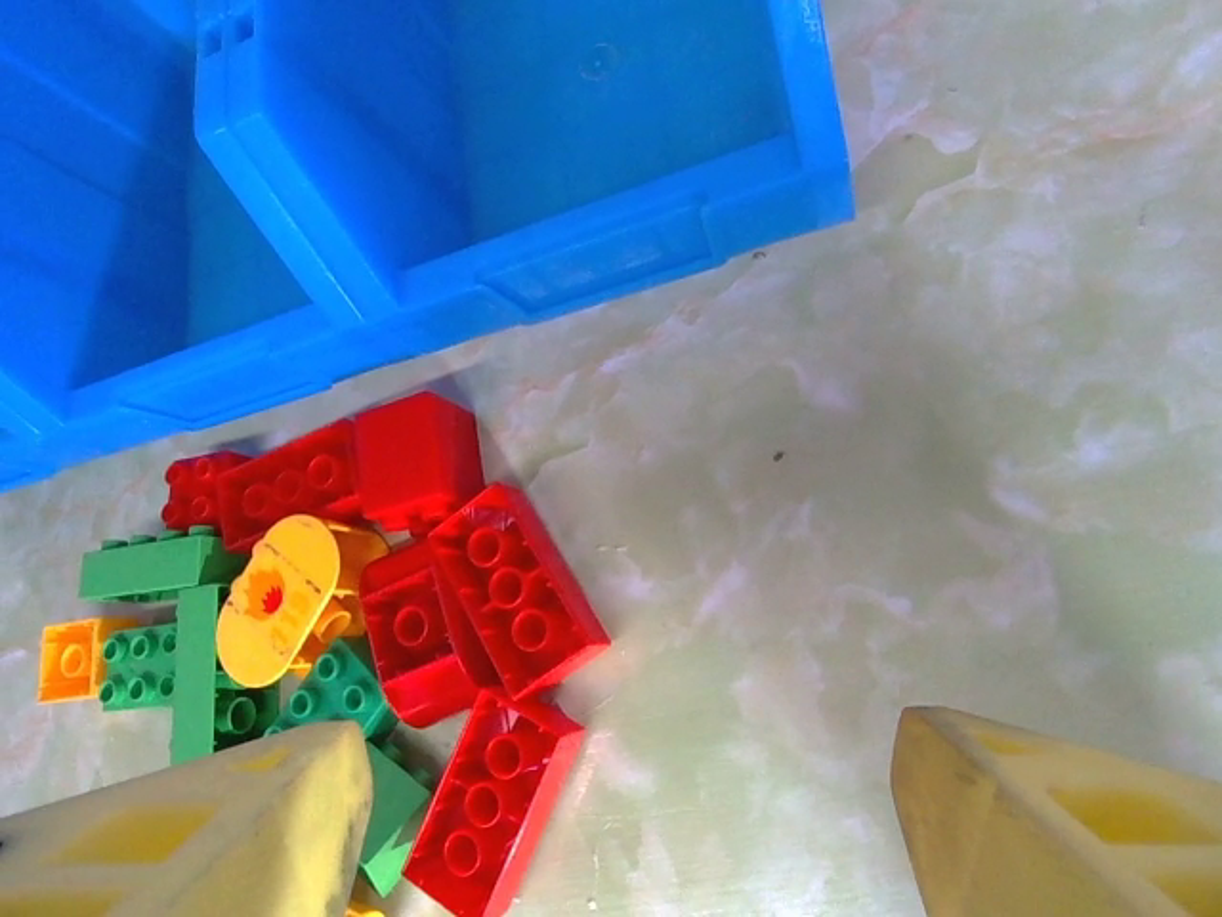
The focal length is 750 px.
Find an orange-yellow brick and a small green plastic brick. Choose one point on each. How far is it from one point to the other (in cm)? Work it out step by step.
Orange-yellow brick: at (69, 667), depth ≈ 30.4 cm
Small green plastic brick: at (142, 654), depth ≈ 29.0 cm
Offset in the image plane ≈ 4.0 cm
Depth offset = 30.4 − 29.0 = 1.4 cm
Distance = √(offset in the image plane² + depth offset²) = √(4.0² + 1.4²) = 4.2 cm
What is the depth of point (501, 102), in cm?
30.8
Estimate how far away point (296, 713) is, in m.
0.257
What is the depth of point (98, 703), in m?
0.320
